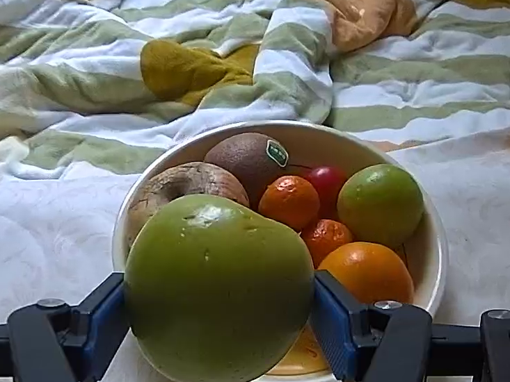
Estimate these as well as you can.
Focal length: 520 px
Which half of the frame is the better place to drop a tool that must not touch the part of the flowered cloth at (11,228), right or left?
right
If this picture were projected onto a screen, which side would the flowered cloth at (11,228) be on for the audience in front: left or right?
left
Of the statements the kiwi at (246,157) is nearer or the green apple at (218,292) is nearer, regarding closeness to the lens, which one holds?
the green apple is nearer
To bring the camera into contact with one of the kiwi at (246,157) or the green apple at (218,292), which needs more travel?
the kiwi
